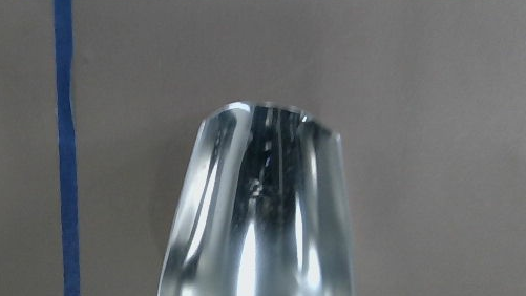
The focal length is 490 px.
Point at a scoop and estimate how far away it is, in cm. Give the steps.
Location: (256, 294)
Opposite edges: (163, 271), (351, 271)
Size in pixels = 351 - 163 = 188 px
Actual size ~ 10.4 cm
Depth = focal length * actual size / size in pixels = 490 * 10.4 / 188 = 27.1 cm
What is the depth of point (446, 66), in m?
0.259
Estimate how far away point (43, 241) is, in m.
0.278
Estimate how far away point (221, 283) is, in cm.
25.1
